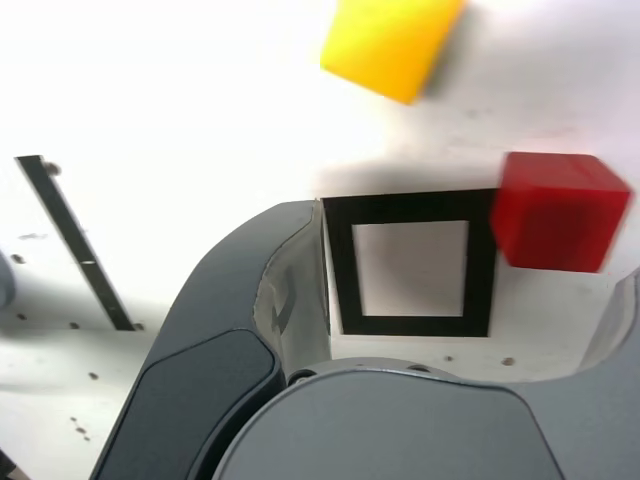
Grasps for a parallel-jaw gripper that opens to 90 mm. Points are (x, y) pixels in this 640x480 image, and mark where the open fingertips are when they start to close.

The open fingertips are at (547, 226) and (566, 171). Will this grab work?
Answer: No

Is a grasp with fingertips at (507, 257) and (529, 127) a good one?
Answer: Yes

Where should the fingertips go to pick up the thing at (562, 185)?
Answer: [[535, 109], [552, 272]]

